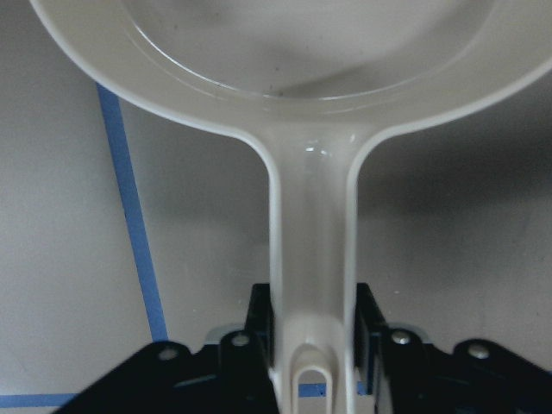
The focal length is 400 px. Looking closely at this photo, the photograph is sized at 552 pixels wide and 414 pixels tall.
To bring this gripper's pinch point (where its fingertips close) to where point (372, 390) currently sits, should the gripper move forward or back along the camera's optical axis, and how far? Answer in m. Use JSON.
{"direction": "back", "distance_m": 0.036}

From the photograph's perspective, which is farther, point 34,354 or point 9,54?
point 34,354

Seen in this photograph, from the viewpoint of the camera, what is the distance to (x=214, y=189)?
212 millimetres

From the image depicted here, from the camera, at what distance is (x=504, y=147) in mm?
202

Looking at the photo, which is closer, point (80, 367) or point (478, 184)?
point (478, 184)

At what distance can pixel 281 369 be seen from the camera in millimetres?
144

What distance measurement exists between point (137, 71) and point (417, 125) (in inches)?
4.31

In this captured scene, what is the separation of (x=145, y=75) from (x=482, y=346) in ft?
0.497

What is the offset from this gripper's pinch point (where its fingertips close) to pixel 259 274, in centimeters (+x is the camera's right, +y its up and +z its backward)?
(-2.5, 0.0, -6.6)

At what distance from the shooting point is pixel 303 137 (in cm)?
14.7

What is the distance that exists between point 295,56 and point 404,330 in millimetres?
131

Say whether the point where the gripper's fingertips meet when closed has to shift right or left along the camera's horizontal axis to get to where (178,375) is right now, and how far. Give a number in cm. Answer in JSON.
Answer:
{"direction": "left", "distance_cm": 3.7}

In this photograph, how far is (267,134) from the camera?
5.63 inches

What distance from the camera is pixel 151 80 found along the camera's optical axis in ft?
0.534

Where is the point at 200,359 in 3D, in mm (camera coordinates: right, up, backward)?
(-22, -41, -109)

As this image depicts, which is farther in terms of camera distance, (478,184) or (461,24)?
(478,184)

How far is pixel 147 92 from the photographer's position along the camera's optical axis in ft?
0.482

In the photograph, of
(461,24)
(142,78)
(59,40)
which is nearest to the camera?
(59,40)

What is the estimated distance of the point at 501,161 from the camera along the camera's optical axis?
204mm

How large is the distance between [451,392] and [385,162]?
141mm

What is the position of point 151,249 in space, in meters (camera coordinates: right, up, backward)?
(-0.073, -0.024, -0.223)

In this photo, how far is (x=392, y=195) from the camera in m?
0.210

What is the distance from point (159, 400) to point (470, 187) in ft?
0.584

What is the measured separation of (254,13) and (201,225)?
0.356 ft

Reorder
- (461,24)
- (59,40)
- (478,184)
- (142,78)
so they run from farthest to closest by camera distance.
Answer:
(478,184) > (461,24) > (142,78) > (59,40)

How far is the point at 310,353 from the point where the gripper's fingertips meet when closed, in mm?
18

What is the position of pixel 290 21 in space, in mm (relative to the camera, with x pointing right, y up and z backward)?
(3, 83, -183)
